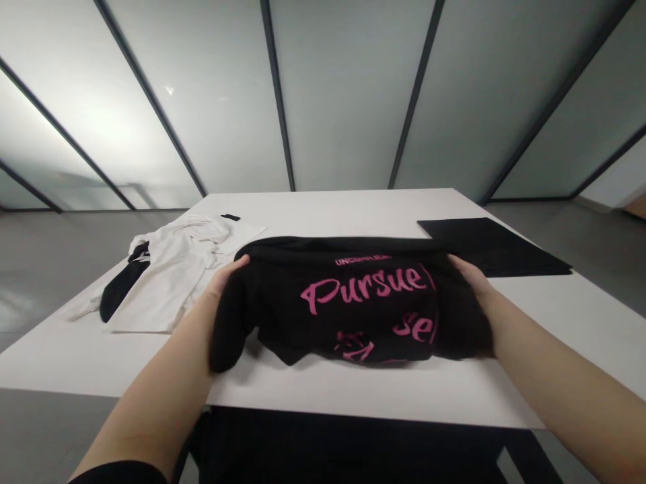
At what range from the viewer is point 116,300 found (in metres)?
0.442

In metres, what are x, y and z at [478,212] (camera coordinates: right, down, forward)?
(0.570, -0.143, 0.818)

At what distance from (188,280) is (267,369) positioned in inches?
12.83

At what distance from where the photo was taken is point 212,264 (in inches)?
22.37

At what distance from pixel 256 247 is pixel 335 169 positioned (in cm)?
186.4

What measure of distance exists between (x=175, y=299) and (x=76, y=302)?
0.873 feet

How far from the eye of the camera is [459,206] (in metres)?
0.887

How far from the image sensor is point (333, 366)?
34.6 cm

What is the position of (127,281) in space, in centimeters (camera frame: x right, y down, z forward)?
(-48.8, 13.1, 48.6)

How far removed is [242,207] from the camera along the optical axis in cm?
88.4

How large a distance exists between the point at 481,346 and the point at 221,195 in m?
1.117

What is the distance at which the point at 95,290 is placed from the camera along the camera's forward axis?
480mm

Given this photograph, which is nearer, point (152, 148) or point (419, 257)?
point (419, 257)

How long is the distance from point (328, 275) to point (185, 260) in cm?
44.0

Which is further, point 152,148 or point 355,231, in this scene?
point 152,148

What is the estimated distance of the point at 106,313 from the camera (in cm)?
42.4

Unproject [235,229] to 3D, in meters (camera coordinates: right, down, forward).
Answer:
(-0.321, -0.059, 0.740)

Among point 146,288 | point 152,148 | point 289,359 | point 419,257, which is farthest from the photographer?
point 152,148

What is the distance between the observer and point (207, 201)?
37.00 inches

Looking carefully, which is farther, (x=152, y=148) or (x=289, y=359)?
(x=152, y=148)

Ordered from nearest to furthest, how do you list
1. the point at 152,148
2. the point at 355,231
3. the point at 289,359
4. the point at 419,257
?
1. the point at 289,359
2. the point at 419,257
3. the point at 355,231
4. the point at 152,148

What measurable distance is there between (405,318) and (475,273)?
0.537 feet

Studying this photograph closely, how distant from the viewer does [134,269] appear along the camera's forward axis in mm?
521
